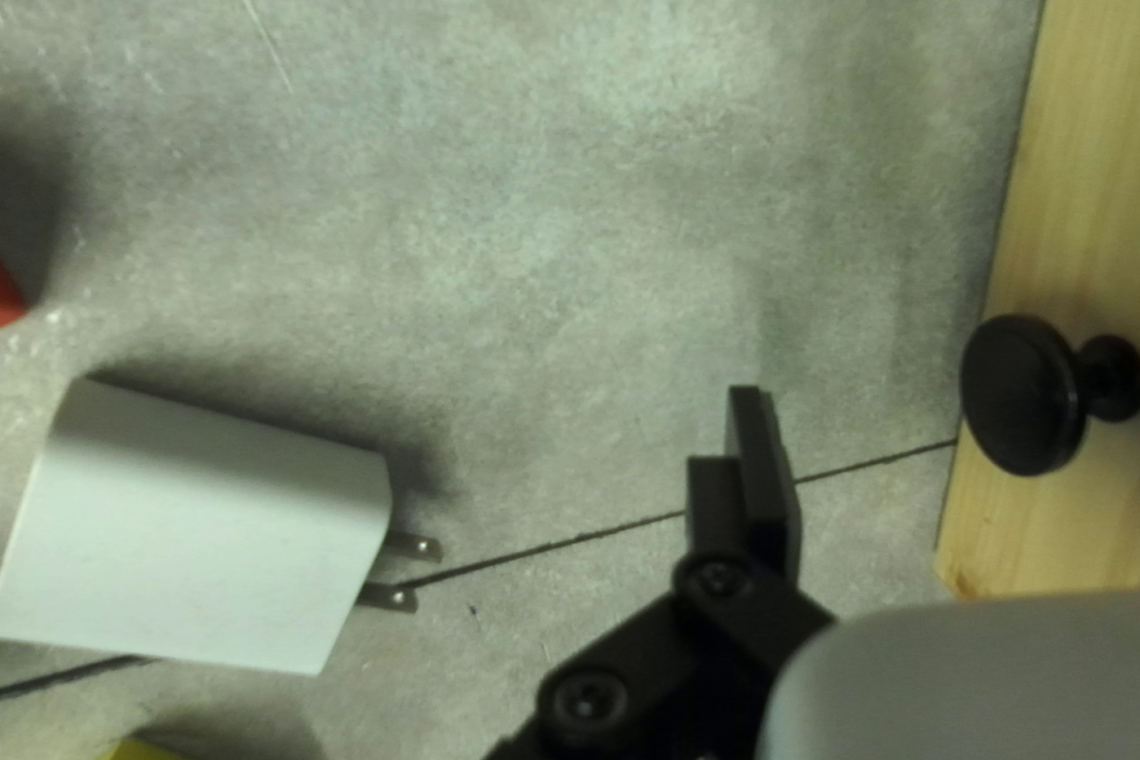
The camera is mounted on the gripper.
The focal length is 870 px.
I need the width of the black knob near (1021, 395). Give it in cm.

3.2

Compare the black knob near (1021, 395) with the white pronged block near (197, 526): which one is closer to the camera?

white pronged block

